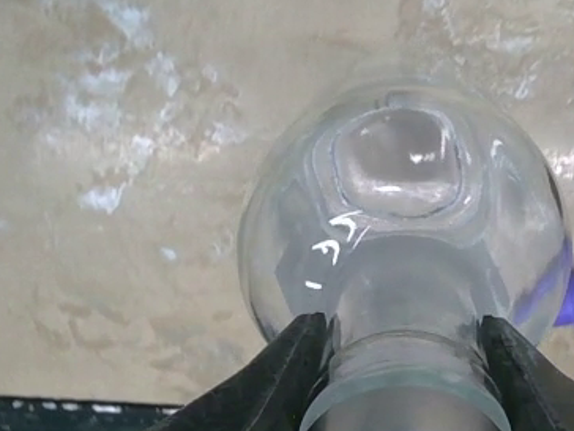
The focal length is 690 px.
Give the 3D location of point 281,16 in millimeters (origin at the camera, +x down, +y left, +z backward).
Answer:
(-100, 1, -357)

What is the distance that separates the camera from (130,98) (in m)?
0.386

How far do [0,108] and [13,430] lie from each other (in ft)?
0.711

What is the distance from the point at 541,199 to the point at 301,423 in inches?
3.58

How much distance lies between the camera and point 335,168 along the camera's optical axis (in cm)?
16.9

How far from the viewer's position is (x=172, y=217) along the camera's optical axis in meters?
0.409

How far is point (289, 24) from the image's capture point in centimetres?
35.7

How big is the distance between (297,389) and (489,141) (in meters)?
0.088

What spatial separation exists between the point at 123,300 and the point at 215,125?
12.7cm

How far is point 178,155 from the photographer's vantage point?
39.5 cm

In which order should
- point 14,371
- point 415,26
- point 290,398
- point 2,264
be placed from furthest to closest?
point 14,371 → point 2,264 → point 415,26 → point 290,398

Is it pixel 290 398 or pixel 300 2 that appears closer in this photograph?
pixel 290 398

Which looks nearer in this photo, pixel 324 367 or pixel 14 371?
pixel 324 367

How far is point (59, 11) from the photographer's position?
37.6 cm

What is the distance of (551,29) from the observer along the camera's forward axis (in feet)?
1.099

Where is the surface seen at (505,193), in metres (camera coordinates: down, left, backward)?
(-0.005, -0.053, -0.160)

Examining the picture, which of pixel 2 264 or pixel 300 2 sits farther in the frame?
pixel 2 264

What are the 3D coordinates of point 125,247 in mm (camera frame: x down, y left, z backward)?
(19, 92, -421)

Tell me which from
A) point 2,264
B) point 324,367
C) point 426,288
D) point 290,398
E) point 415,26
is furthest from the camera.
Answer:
point 2,264

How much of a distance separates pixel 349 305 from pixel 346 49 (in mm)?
226

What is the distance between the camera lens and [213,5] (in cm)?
36.1

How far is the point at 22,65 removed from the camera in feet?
1.278

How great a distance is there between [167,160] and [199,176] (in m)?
0.019
